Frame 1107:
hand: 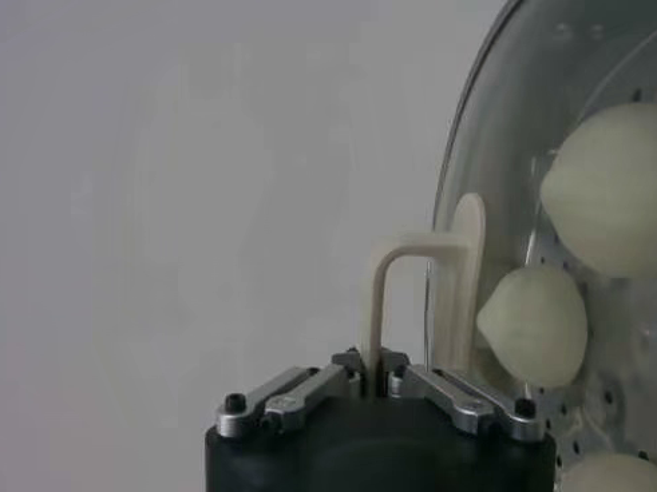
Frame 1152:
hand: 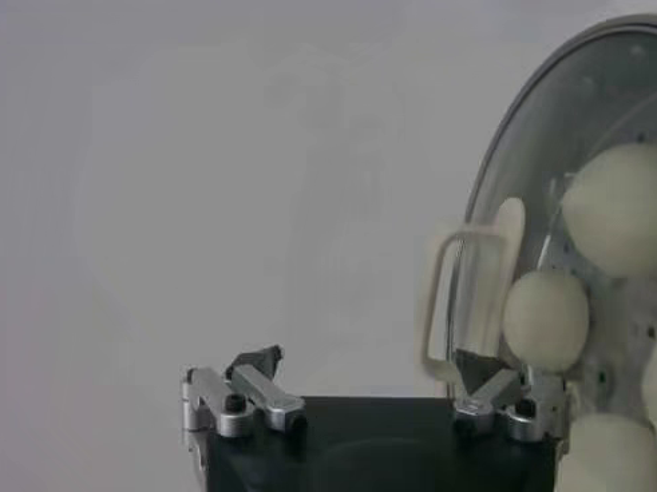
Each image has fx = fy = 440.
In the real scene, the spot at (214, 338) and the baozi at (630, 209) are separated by 44 cm, point to point.
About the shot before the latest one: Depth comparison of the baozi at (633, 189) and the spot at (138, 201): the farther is the spot at (138, 201).
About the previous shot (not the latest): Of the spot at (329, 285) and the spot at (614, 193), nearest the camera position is the spot at (614, 193).
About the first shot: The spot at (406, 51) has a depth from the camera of 44 cm.
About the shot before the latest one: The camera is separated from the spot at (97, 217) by 46 cm.
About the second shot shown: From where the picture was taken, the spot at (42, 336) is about 52 cm away.
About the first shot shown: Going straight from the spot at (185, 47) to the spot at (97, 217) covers 19 cm.
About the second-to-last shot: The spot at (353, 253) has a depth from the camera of 46 cm.
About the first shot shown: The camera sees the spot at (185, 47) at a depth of 45 cm.
